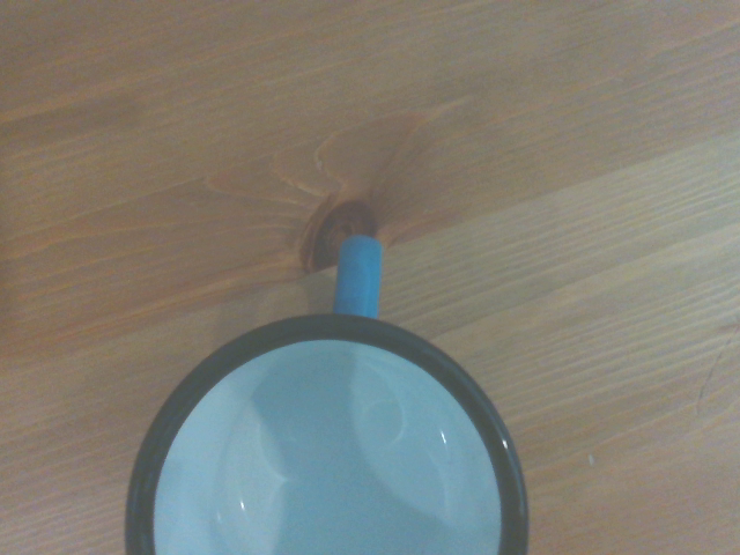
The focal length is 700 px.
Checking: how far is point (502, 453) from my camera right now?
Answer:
15.8 cm
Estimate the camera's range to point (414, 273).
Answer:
24.5 cm
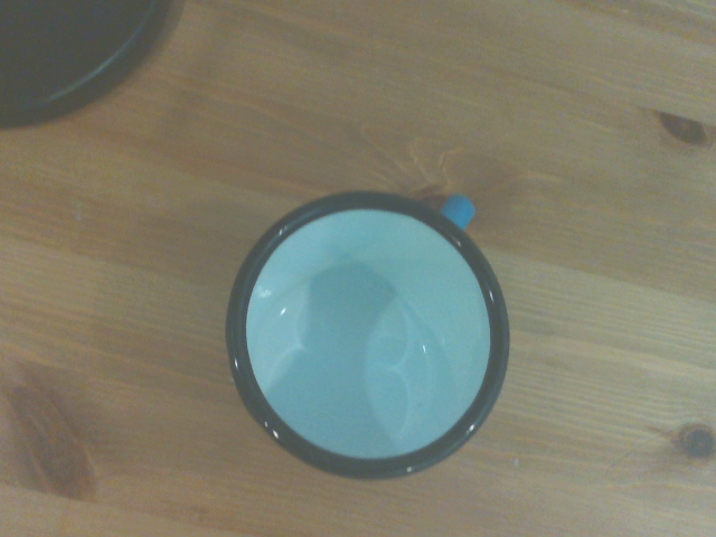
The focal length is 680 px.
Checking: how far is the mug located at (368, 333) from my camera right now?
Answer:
29.4 cm
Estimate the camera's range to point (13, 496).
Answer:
26.2 cm
